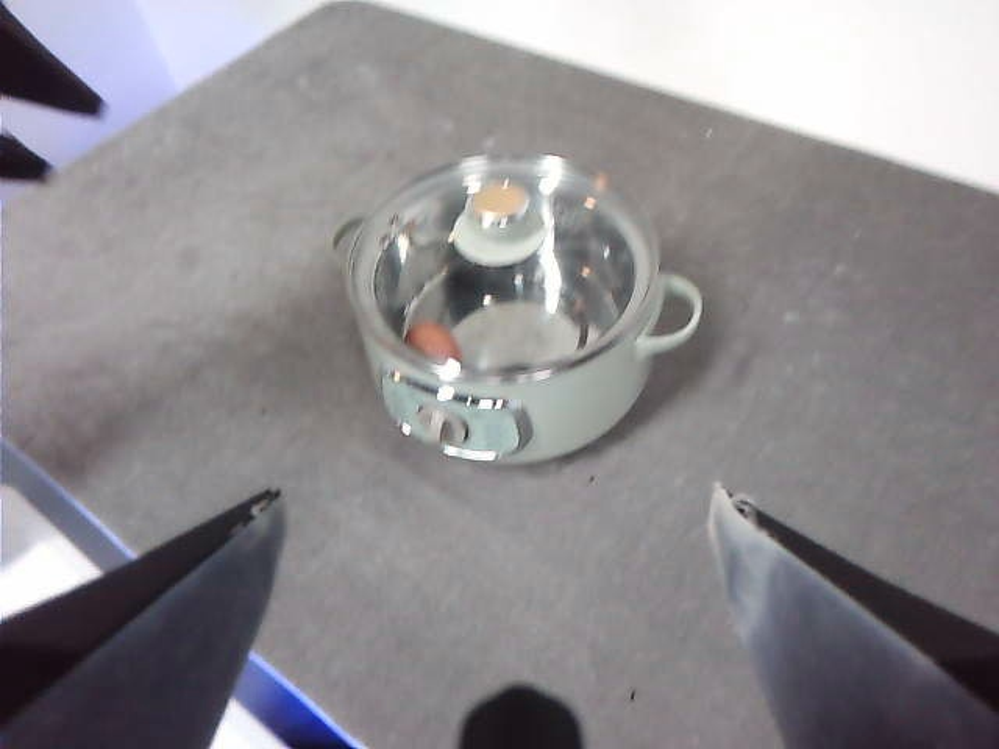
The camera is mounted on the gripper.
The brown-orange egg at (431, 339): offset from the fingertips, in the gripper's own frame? Measured from the fingertips in the end effector's frame, the brown-orange egg at (431, 339) lies 6.3 cm left, 10.6 cm down and 41.7 cm forward.
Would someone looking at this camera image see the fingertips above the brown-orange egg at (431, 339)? No.
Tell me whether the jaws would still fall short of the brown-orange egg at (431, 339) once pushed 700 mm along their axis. No
